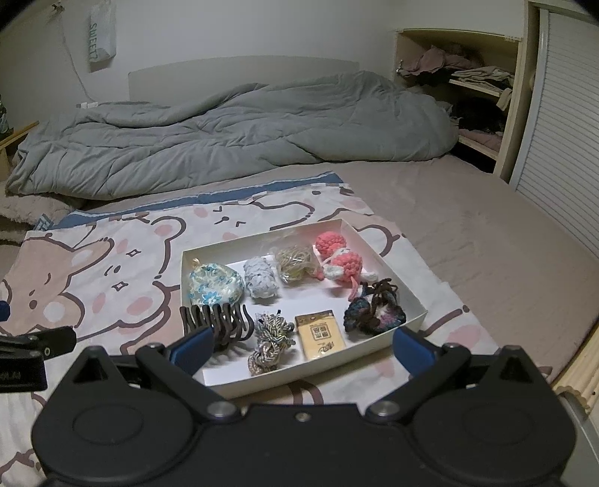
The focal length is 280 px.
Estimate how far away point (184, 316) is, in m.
0.35
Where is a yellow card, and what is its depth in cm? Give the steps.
Position in the image: (324, 333)
Endpoints: (300, 339), (338, 327)
Size in pixels = sqrt((338 - 300)**2 + (339 - 327)**2) = 40 px
Real size ~ 5.4 cm
Distance from the camera = focal length * real size / size in pixels = 280 * 5.4 / 40 = 37.8 cm
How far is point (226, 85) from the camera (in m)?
1.09
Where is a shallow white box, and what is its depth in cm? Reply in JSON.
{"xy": [408, 300], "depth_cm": 39.4}
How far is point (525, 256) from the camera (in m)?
0.56
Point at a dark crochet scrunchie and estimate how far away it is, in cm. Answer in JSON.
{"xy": [374, 311], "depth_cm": 36.6}
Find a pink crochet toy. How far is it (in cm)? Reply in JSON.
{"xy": [339, 259], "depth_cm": 44.9}
